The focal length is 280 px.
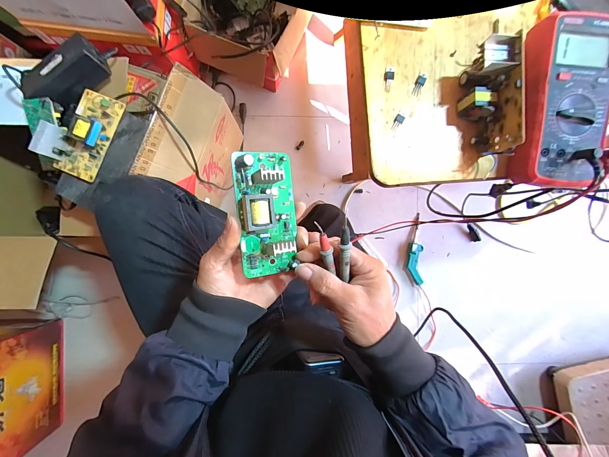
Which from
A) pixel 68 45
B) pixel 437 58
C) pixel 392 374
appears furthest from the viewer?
pixel 68 45

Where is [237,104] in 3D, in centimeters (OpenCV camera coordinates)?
(-20.8, -38.6, 87.5)

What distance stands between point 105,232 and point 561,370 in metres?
1.294

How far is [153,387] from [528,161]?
1.507 ft

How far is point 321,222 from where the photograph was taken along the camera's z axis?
2.142ft

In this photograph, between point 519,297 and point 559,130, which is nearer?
point 559,130

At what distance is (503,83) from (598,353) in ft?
3.734

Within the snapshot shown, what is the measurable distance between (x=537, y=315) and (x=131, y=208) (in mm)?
1159

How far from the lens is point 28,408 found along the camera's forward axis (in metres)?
0.753

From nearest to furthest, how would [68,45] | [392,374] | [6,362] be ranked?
[392,374] → [68,45] → [6,362]

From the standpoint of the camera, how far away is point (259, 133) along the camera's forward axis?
2.888 feet

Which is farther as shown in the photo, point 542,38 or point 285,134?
point 285,134

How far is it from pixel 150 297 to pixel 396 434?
14.89 inches

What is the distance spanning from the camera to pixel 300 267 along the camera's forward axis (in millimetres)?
295

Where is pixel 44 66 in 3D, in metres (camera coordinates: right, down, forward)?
(-0.484, -0.303, 0.525)

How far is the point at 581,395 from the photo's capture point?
0.823 metres

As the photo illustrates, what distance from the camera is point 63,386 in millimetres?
850

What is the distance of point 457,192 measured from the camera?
0.915 meters

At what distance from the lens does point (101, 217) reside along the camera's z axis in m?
0.438

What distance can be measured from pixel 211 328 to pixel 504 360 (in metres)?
1.007

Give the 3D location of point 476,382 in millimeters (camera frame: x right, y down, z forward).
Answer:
(566, 507, 929)

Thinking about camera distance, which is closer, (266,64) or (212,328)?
(212,328)

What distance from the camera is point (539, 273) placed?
89.0 cm
